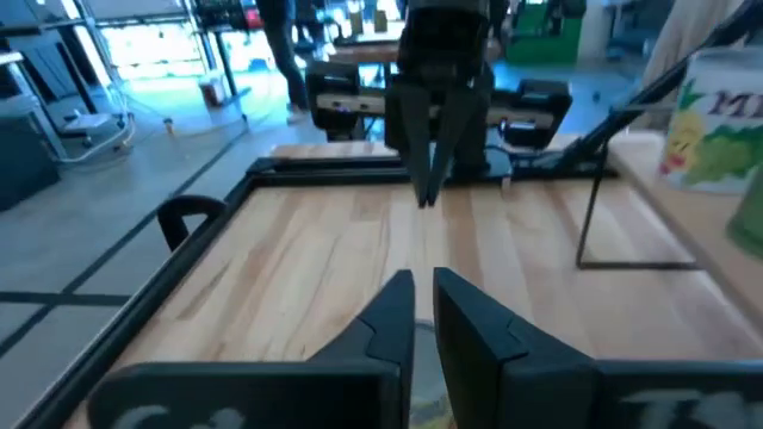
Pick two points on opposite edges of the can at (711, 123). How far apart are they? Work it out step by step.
Real size ≈ 9.8 cm
Edges: (711, 49), (711, 191)
Size in pixels = 191 − 49 = 142 px
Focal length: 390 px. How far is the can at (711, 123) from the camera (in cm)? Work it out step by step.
Distance = focal length × real size / size in pixels = 390 × 9.8 / 142 = 26.9 cm
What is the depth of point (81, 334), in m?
1.524
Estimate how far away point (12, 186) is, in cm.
255.9
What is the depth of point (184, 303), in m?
0.436
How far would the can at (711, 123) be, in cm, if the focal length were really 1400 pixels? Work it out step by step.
Distance = focal length × real size / size in pixels = 1400 × 9.8 / 142 = 96.6 cm
